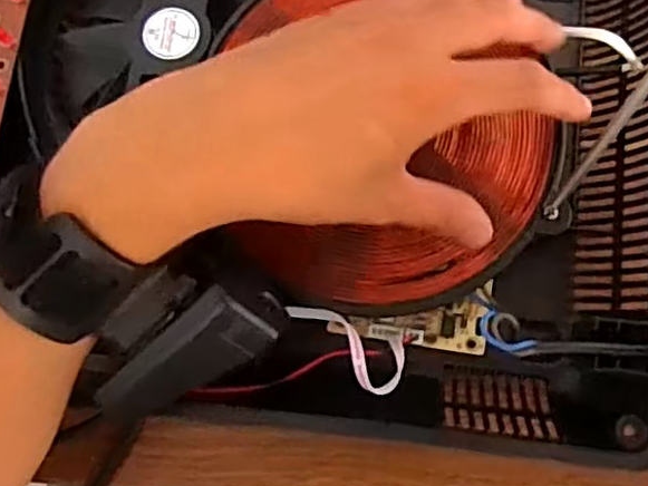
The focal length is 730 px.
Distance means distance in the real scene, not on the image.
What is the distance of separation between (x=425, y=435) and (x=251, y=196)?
159 mm

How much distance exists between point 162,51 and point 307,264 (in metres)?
0.12

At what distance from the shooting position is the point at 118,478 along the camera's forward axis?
348mm

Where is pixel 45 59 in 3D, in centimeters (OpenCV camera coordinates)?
(-12.7, -8.6, 34.3)

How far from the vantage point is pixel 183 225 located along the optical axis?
234 millimetres

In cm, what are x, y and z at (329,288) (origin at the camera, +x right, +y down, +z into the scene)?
(0.3, 1.8, 30.6)

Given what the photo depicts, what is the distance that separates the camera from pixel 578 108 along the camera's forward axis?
0.909ft

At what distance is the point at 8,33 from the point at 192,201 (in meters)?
0.17

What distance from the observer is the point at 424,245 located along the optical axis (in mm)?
303

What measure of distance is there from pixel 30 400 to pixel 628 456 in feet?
0.73

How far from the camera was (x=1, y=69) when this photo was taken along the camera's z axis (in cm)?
33.2

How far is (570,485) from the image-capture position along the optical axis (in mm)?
320

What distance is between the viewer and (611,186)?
32.2cm

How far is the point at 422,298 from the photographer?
1.001 ft

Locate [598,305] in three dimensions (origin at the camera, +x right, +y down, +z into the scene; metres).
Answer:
(0.125, 0.028, 0.321)

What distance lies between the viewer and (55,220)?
226mm

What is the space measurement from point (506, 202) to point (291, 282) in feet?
0.32
